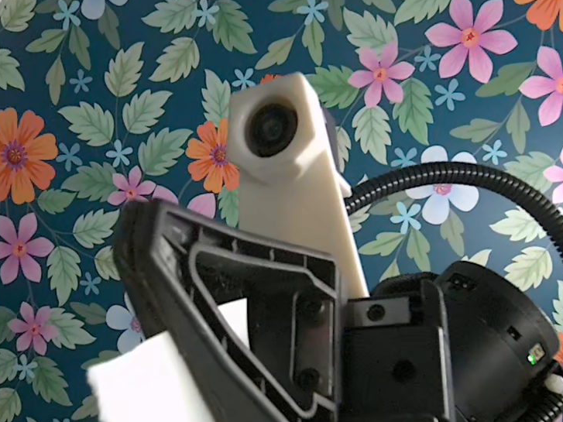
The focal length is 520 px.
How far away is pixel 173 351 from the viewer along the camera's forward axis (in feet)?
0.364

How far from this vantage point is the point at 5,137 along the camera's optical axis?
0.681 metres

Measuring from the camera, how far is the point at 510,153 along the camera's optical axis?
2.379 ft

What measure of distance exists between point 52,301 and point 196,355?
0.641 m

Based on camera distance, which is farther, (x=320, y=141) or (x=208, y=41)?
(x=208, y=41)

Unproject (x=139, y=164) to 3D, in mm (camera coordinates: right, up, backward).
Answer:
(-197, 57, -691)

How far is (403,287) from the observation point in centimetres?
20.0

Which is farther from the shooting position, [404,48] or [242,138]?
[404,48]

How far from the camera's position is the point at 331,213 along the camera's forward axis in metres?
0.203

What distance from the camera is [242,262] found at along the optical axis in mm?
132

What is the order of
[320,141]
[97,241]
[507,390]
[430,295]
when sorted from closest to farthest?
[430,295] < [320,141] < [507,390] < [97,241]

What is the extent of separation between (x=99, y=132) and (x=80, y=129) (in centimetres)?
2.6

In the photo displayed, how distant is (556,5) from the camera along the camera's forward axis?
2.425ft

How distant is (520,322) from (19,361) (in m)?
0.653

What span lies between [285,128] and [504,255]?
1.944 feet

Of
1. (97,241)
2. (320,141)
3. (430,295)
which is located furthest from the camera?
(97,241)

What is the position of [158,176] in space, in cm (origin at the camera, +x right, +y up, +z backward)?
(-17.0, 4.1, -69.2)

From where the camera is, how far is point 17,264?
672mm

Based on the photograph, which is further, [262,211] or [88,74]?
[88,74]

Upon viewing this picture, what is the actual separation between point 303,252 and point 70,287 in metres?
0.607

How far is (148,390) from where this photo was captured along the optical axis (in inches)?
4.04

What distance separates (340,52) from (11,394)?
62.1cm

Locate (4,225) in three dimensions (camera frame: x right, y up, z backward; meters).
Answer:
(-0.386, -0.018, -0.674)
